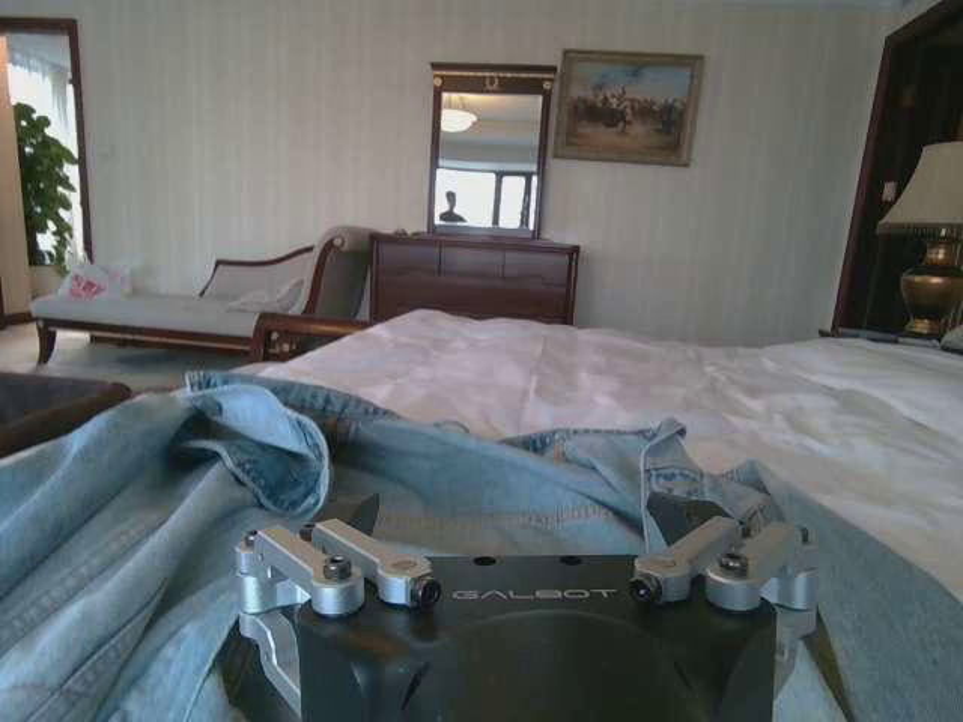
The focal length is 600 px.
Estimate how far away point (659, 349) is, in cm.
157.8
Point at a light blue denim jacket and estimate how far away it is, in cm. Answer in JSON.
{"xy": [125, 515], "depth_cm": 39.4}
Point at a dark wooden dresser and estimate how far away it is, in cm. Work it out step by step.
Position in the image: (489, 277)
Edge pixels: (371, 277), (574, 280)
Size in pixels = sqrt((574 - 371)**2 + (280 - 277)**2) = 203 px
True size ~ 113.6 cm
Depth = focal length * true size / size in pixels = 600 * 113.6 / 203 = 335.8 cm
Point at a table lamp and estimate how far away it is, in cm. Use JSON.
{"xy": [927, 211], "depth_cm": 215.5}
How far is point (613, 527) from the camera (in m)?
0.497
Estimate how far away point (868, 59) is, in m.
3.273
